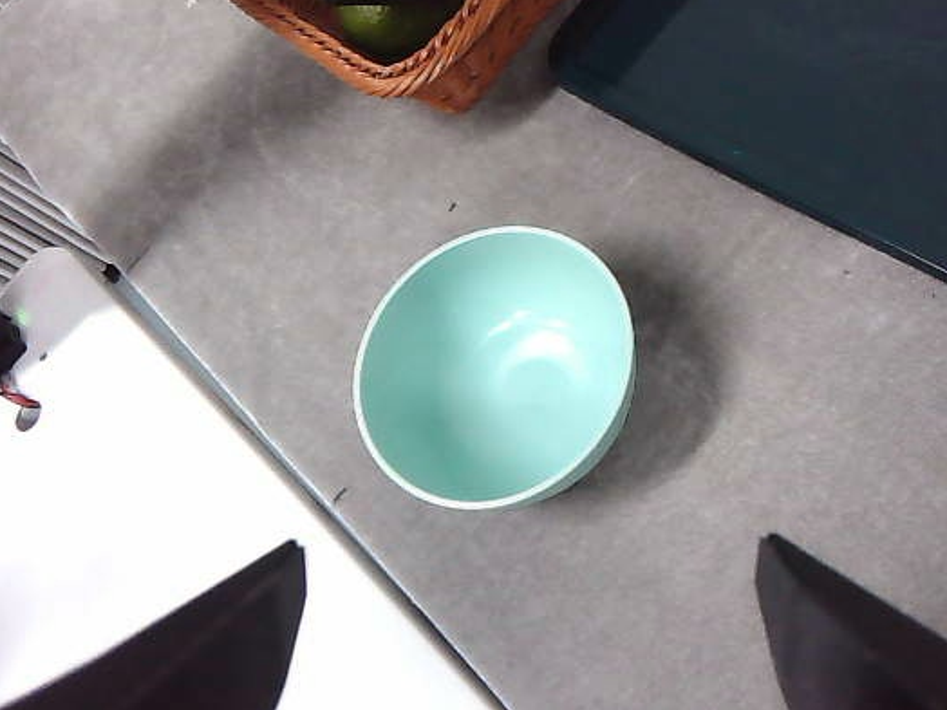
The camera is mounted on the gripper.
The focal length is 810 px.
Q: Tell me whether the mint-green bowl near x=496, y=367 needs to go down or up in the image to reach the dark tray near x=879, y=84.
A: up
Q: So in this frame, is the gripper off to the right or the left of the dark tray near x=879, y=84?
A: left
Q: From the viewpoint of the camera, is the dark tray near x=879, y=84 to the right or left of the mint-green bowl near x=496, y=367?
A: right
